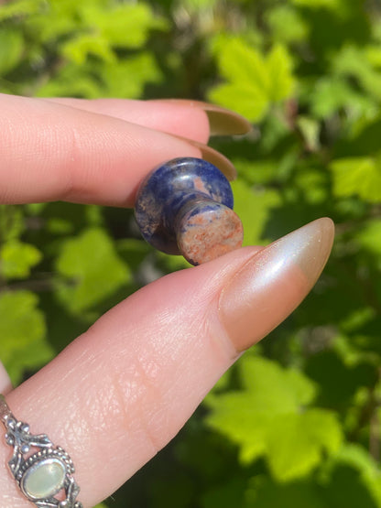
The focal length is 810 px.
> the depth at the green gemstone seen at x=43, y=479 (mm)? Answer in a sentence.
Along the camera's viewing axis, the green gemstone seen at x=43, y=479 is 111 mm out.
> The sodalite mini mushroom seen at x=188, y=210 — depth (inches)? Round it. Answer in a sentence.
The distance from the camera to the sodalite mini mushroom seen at x=188, y=210 is 5 in.
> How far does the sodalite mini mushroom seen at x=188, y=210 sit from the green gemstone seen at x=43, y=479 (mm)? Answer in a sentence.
From the green gemstone seen at x=43, y=479 to the sodalite mini mushroom seen at x=188, y=210 it is 43 mm.
